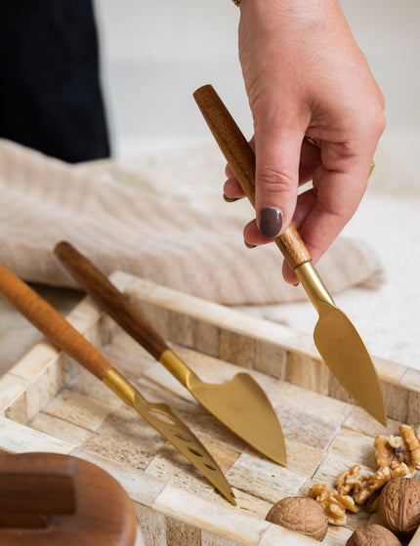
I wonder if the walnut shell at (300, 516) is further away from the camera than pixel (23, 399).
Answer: no
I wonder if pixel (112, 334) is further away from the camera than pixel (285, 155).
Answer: yes
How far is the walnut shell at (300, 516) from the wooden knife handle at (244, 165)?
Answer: around 7.9 inches
